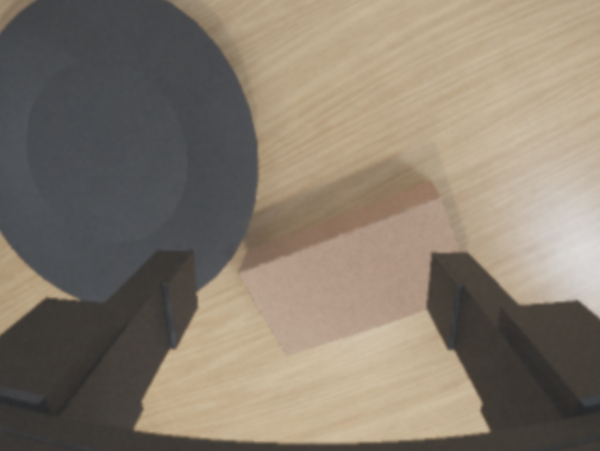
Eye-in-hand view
what is distance of the box @ (x=350, y=270) to the camera
A. 24 centimeters
B. 13 centimeters
=> A. 24 centimeters
How far must the arm move sideways so the gripper is aligned with the box @ (x=350, y=270)?
A. 2 centimeters right
B. 2 centimeters left
=> A. 2 centimeters right
In 3D, how far are the fingertips from the plate @ (x=113, y=139)?
A. 17 centimeters
B. 37 centimeters
C. 80 centimeters
=> A. 17 centimeters
Compared with the jaws, is the spot at (x=277, y=174) on the left or the right?
A. left
B. right
=> A. left
